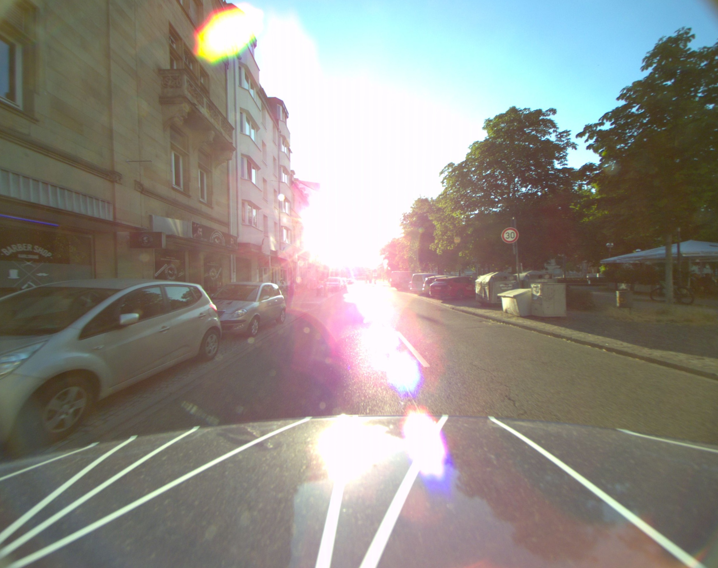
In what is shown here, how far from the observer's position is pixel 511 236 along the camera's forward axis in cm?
1026

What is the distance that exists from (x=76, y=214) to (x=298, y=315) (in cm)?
807

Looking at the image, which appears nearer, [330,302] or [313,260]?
[330,302]

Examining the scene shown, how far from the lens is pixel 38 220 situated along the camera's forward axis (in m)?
5.26

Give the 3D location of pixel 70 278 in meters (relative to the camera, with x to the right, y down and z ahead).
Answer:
(-7.46, -0.15, 6.75)

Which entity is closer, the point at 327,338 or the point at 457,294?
the point at 327,338

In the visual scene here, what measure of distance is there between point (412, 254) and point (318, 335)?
81.5 ft

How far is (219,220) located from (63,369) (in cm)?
1245

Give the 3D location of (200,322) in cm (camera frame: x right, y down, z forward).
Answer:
(-298, 72, 493)

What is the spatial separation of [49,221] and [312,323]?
24.5 feet

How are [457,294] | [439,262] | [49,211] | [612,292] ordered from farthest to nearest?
[439,262] → [612,292] → [457,294] → [49,211]

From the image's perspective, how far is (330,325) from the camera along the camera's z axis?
977 centimetres

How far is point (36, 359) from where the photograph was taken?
99.5 inches

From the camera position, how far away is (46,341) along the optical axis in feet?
9.06

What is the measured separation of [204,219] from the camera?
12.2 m

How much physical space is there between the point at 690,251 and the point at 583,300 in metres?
9.38

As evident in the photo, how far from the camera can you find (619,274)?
17.6 m

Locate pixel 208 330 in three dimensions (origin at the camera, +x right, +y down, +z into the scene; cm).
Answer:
(-296, 90, 518)

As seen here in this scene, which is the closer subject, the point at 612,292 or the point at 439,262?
the point at 612,292

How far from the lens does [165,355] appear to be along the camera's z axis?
13.2 feet

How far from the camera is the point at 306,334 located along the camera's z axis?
8.36 meters

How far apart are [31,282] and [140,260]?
2.91m

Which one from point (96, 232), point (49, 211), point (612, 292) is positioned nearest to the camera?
point (49, 211)
